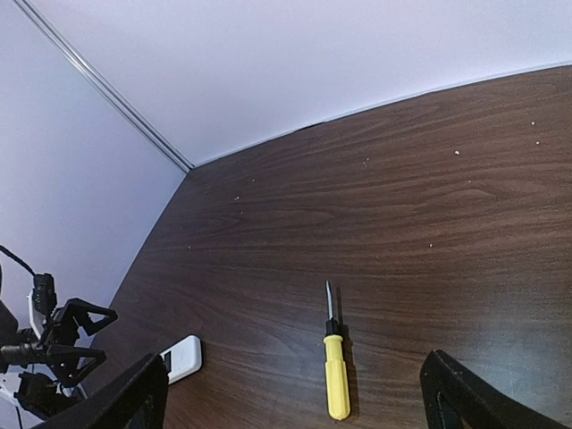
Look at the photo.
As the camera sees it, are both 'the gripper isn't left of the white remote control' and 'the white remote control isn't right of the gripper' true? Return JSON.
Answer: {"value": "yes"}
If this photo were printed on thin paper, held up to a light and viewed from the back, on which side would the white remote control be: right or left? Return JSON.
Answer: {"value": "right"}
